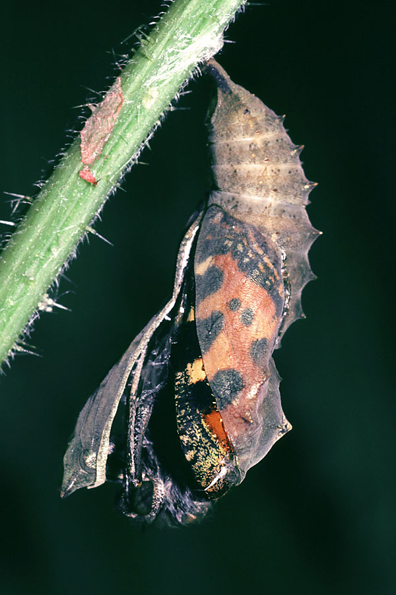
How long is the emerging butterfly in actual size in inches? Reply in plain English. My estimate is 0.8 inches.
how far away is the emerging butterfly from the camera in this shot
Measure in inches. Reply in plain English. Roughly 1.5 inches.
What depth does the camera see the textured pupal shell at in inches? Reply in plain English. The camera is 1.6 inches from the textured pupal shell.
